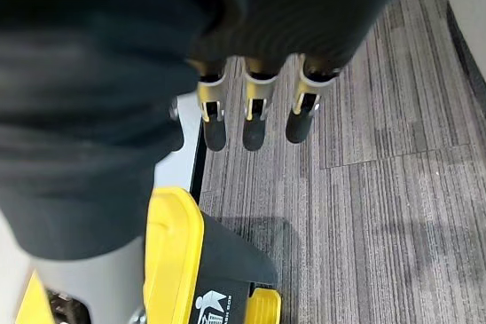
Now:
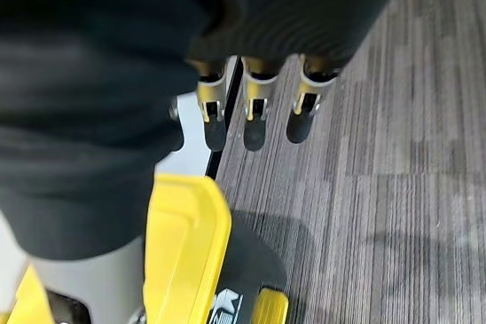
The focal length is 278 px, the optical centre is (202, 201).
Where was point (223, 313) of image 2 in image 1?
[211, 314]
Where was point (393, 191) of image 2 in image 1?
[364, 178]
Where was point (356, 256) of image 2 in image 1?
[339, 244]
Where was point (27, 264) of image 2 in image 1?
[24, 293]
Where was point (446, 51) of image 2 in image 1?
[396, 41]
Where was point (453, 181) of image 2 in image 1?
[417, 160]
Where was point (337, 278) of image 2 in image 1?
[323, 268]
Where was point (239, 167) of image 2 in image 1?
[221, 176]
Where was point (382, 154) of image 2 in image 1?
[350, 144]
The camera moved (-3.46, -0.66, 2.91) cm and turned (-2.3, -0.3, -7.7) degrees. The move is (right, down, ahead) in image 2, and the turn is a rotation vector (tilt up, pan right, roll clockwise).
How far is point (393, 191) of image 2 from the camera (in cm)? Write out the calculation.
In image 1: (364, 178)
Lens distortion: small
With the camera's turn undone = (364, 178) rotated by (2.3, 0.3, 7.7) degrees = (369, 189)
Disparity in x = 369 - 393 = -24 px
Pixels from centre = 369 - 202 = 167 px
Depth = (focal length · move right - pixels from centre · move ahead) / disparity = (278 · (-3.46) - 167 · 2.91) / (-24) = (-961.88 - 485.97) / (-24) = -1447.85 / (-24) = 60.3 cm
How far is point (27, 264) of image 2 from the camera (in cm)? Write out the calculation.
In image 1: (24, 293)
Lens distortion: small
With the camera's turn undone = (24, 293) rotated by (2.3, 0.3, 7.7) degrees = (18, 256)
Disparity in x = 18 - 27 = -9 px, too small to triangulate
Estimated depth ≈ 44.6 cm
